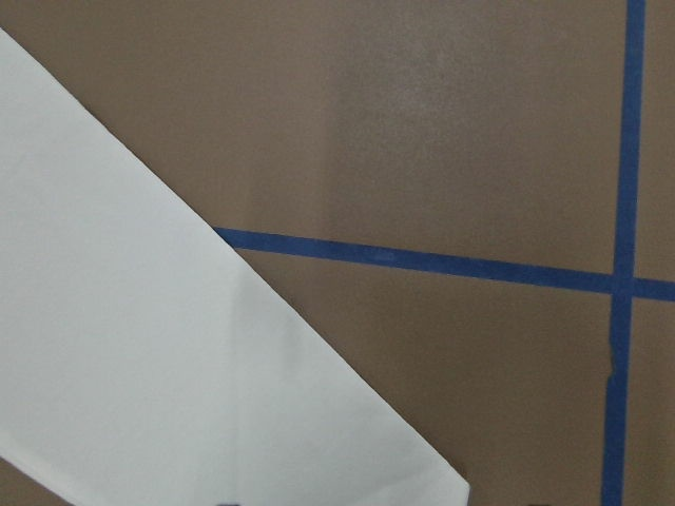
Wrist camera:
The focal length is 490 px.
pixel <366, 286> z distance from camera (metres):
0.252
sensor-to-pixel <398, 85> distance (metres):
0.269
true distance pixel <328, 144> to pixel <471, 178> (metres):
0.079
distance from camera to pixel <554, 132> (metres):
0.258
measured depth of pixel <341, 400> (metres):
0.243
pixel <328, 144> camera range (metres):
0.266
estimated depth of pixel <471, 178> (metres):
0.257
